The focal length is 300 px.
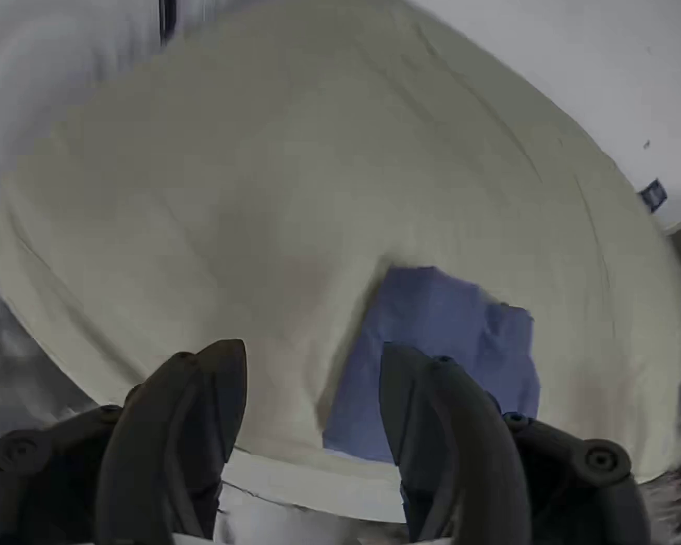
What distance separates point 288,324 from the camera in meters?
0.269

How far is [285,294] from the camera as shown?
0.276 meters

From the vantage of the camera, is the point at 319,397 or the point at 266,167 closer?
the point at 319,397

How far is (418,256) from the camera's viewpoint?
1.091ft

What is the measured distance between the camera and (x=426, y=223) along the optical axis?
1.158 ft

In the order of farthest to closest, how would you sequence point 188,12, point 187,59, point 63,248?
point 188,12
point 187,59
point 63,248

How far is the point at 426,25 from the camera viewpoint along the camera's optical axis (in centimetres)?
68.7

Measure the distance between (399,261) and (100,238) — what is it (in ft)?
1.057

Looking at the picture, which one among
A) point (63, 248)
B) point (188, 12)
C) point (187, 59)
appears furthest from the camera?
point (188, 12)

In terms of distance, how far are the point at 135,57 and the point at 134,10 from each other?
0.099m

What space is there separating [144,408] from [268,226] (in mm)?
243

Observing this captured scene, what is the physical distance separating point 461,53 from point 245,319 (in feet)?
2.961

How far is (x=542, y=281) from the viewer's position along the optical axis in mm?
386

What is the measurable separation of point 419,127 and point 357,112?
0.106m

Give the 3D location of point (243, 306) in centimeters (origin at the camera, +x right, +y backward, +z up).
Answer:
(-8.9, -26.3, -3.3)

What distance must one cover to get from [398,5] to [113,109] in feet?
3.147

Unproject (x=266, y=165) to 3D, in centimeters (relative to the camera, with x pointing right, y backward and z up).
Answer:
(-8.5, -31.5, 12.2)

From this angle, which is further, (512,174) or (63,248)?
(512,174)

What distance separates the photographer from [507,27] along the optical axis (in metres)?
0.667

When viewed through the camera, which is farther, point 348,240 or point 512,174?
point 512,174

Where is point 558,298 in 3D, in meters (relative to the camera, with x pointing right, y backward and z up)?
(0.340, -0.386, -0.055)

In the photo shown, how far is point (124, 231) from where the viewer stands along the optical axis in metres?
0.246

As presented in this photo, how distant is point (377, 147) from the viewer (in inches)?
14.71
